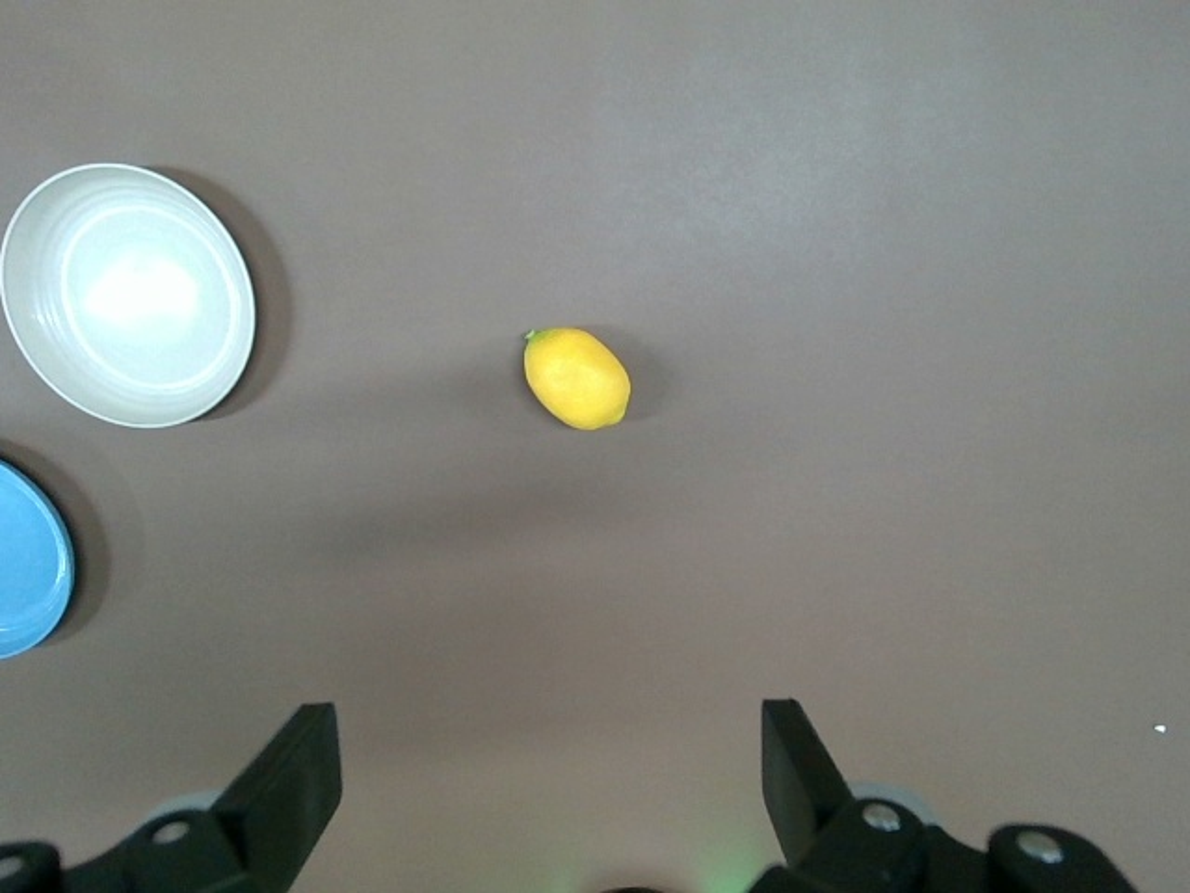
Q: To pick up the lemon, how wide is it across, in centimeters? Just the number.
A: 7.2
Q: Could you estimate how far the lemon is from the camera, in centimeters? Just the number.
A: 50.8
